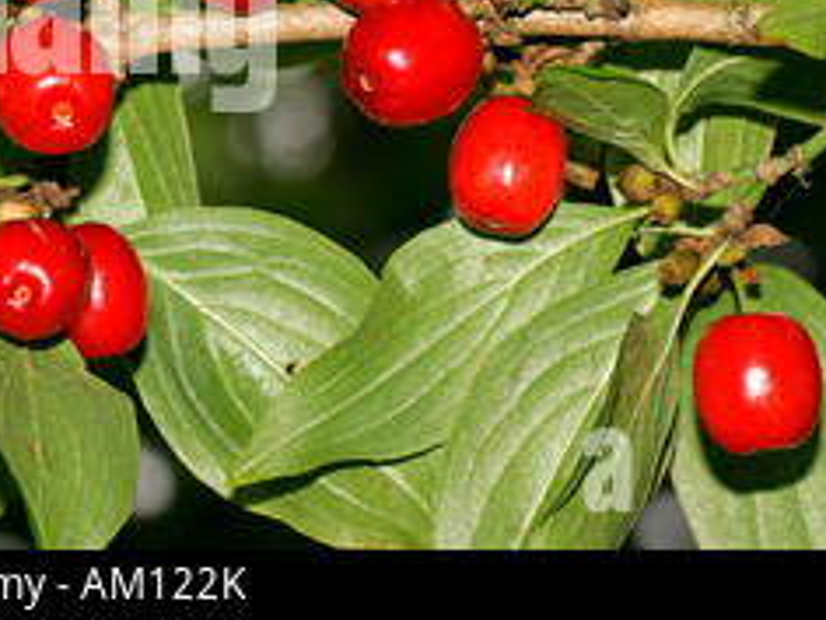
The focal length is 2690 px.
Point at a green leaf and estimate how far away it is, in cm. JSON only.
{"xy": [428, 341], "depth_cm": 27.2}
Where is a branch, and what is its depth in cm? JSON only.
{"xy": [173, 36], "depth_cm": 27.8}
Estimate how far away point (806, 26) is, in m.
0.25
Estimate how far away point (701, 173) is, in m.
0.28
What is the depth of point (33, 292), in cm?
26.3
